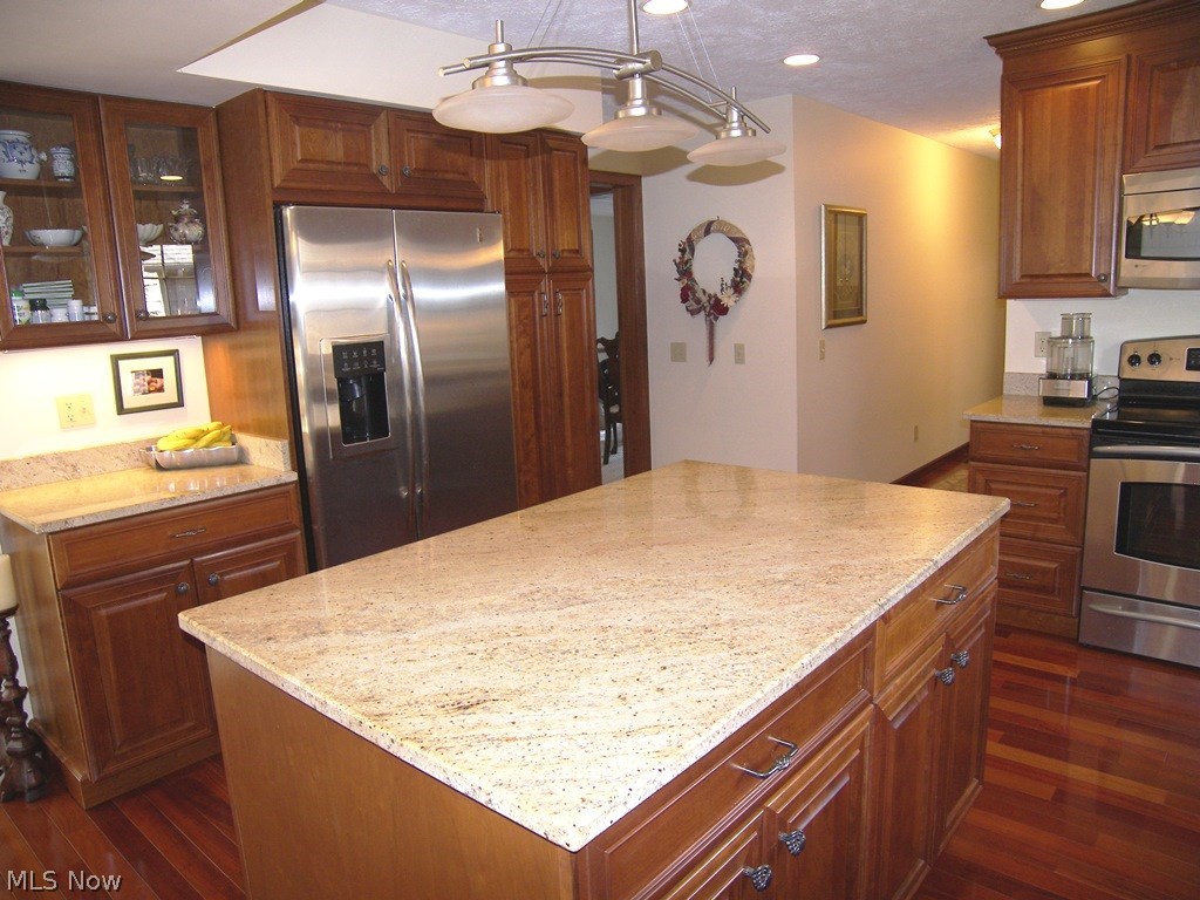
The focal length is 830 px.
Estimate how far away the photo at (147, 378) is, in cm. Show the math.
Edges: (113, 385), (182, 376)
Actual size ~ 24.6 cm
Size in the image = sqrt((182 - 113)**2 + (385 - 376)**2) = 70 px
Distance = focal length * actual size / size in the image = 830 * 24.6 / 70 = 291.7 cm
